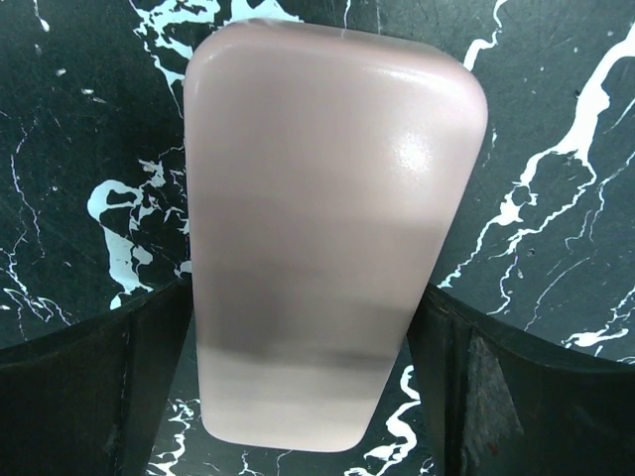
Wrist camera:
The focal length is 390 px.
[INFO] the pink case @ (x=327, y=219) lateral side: right
